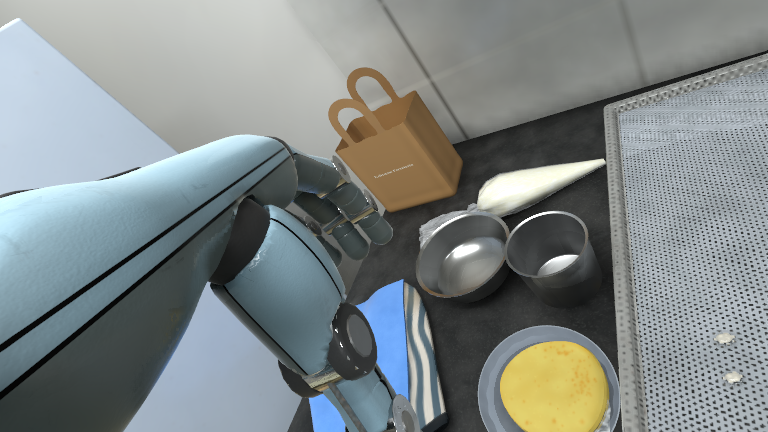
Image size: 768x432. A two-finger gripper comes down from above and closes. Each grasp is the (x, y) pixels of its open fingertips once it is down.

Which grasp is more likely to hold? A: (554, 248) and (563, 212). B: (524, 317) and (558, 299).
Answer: A

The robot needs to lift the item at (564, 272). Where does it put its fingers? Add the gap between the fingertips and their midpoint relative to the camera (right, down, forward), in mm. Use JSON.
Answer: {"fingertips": [[510, 290], [540, 273]], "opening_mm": 39, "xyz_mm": [160, 75, 452]}

